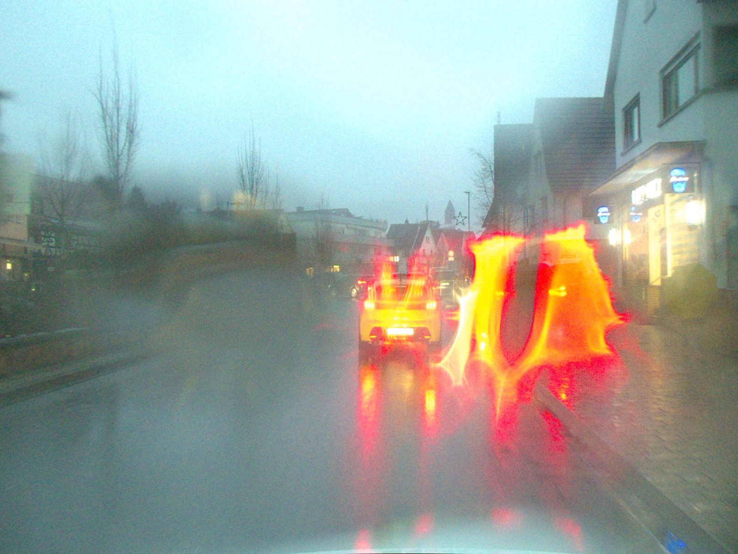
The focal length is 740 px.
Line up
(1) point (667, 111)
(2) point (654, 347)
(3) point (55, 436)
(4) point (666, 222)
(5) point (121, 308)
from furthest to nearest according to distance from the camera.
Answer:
1. (4) point (666, 222)
2. (1) point (667, 111)
3. (5) point (121, 308)
4. (2) point (654, 347)
5. (3) point (55, 436)

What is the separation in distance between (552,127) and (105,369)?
29978 millimetres

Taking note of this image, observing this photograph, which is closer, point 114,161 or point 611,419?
point 611,419

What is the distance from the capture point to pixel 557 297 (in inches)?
666

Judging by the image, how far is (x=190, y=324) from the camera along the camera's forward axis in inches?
726

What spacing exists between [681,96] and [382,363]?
922 centimetres

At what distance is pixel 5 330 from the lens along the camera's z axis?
10.9 metres

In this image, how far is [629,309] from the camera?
21.8 meters

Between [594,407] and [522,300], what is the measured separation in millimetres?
8630

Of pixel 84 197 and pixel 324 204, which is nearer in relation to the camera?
pixel 84 197

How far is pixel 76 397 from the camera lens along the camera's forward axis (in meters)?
9.40

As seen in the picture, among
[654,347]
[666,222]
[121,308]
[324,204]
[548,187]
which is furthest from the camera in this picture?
[324,204]

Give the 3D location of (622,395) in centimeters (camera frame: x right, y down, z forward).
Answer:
(315, 140, 912)

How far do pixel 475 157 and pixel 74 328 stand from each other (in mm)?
13311

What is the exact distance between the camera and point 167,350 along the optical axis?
14662 millimetres

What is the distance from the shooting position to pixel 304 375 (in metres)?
11.4

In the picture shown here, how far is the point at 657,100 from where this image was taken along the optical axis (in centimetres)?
1806

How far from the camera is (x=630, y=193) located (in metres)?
21.1

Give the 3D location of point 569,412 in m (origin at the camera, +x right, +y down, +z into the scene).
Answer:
(2.22, 1.43, 8.17)

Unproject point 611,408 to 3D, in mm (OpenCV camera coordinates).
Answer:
(2746, 1421, 8311)

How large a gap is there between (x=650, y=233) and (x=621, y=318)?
296 centimetres

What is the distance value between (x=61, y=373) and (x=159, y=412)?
11.7ft

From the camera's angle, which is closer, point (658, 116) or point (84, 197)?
point (658, 116)
